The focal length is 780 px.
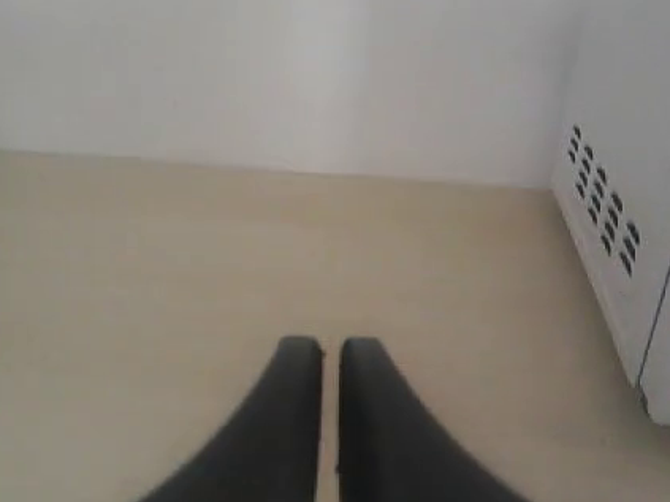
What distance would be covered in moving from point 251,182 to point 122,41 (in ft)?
0.50

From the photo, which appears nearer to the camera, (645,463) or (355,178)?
(645,463)

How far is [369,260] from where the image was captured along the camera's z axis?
55.1cm

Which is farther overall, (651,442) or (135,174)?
(135,174)

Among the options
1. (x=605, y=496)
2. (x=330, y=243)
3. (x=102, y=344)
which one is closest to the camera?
(x=605, y=496)

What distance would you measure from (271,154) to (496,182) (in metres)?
0.19

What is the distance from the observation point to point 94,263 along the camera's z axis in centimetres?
53.4

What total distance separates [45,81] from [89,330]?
27.0 cm

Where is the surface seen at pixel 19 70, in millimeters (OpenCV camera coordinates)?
(-257, -148, 636)

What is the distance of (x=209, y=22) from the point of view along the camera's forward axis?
0.60 meters

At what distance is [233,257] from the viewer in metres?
0.55

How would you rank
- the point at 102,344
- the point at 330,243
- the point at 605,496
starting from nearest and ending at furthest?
the point at 605,496
the point at 102,344
the point at 330,243

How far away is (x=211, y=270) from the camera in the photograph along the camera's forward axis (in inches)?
20.95

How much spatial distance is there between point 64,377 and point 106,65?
0.30 m

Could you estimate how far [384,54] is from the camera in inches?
23.89

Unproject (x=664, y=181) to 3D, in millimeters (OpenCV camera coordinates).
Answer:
(164, -35, 388)

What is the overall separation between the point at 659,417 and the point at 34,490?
29.7 centimetres

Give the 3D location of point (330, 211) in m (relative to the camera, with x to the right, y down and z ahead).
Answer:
(-0.004, -0.032, 0.617)

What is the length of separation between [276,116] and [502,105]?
0.605 ft

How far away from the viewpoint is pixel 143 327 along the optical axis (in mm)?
471

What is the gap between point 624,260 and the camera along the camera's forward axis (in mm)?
443

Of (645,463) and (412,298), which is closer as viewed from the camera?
(645,463)

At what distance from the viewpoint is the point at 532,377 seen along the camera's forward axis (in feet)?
1.46
